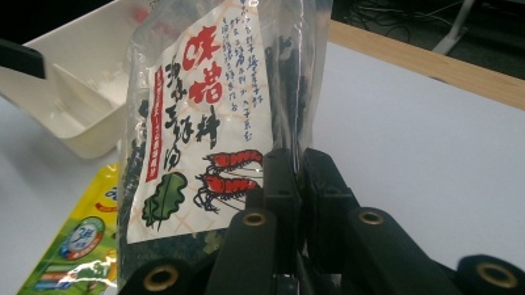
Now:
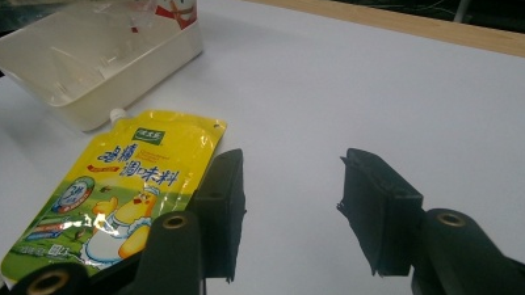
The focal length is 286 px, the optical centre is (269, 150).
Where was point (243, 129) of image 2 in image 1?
hidden
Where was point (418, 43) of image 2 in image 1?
[428, 86]
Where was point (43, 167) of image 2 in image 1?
[46, 196]
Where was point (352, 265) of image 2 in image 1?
out of view
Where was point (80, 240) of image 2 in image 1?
[93, 293]
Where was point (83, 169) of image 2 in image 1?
[91, 207]
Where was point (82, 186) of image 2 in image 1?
[91, 229]
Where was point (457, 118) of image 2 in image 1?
[465, 175]
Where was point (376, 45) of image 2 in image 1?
[387, 83]
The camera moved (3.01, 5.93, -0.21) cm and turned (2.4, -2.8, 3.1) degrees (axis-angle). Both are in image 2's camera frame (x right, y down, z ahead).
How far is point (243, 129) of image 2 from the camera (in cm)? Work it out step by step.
Match in image 1: hidden, so can't triangulate
Depth ≈ 32.0 cm
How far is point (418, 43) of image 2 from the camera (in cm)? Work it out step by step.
Match in image 1: (428, 86)
Lens distortion: small
Corrected for the turn = (428, 86) rotated by (-2.4, 2.8, -3.1) degrees = (442, 88)
Parallax in y = 88 − 43 = 45 px
Pixels from centre = 88 − 150 = -62 px
Depth = (focal length × move down − pixels from centre × move ahead) ÷ parallax = (286 × 5.93 − (-62) × (-0.21)) ÷ 45 = (1695.98 − 13.02) ÷ 45 = 1682.96 ÷ 45 = 37.4 cm
